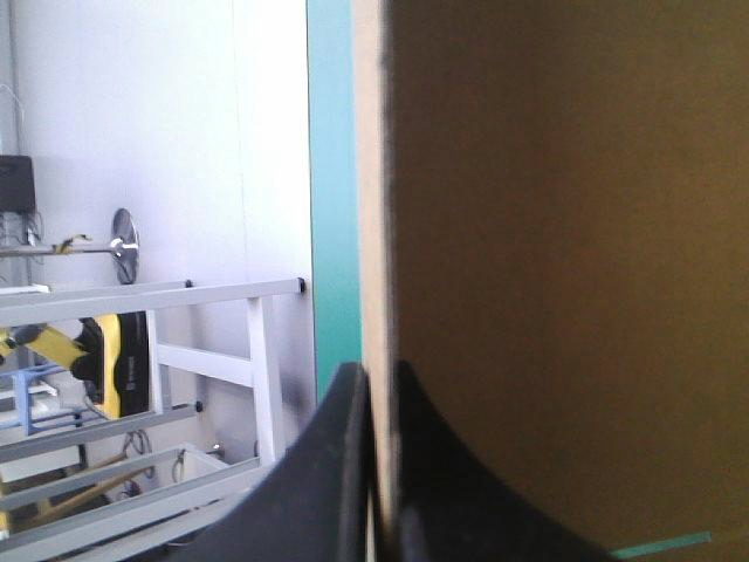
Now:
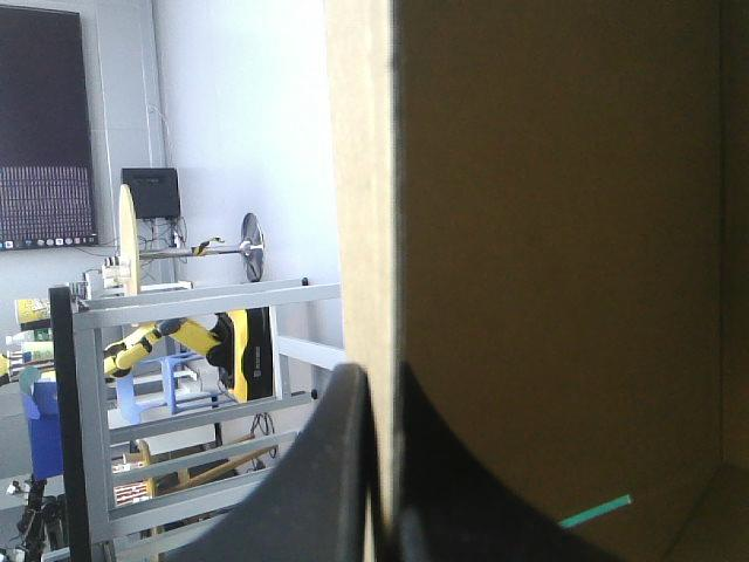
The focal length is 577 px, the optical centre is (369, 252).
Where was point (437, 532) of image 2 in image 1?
on the gripper
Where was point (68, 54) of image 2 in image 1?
out of view
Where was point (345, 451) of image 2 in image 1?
on the gripper
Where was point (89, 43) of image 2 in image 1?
out of view
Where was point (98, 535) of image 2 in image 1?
out of view
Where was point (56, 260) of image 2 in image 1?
out of view
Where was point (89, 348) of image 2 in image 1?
out of view
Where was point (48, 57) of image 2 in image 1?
out of view
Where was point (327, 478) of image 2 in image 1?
on the gripper
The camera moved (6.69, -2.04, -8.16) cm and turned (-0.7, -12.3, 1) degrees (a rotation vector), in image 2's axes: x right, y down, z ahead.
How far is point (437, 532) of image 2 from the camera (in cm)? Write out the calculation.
In image 1: it moves with the camera, so can't triangulate
Depth by eye ≈ 6.3 cm
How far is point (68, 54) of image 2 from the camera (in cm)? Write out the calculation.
In image 1: out of view, so can't triangulate
Depth by eye ≈ 406.6 cm
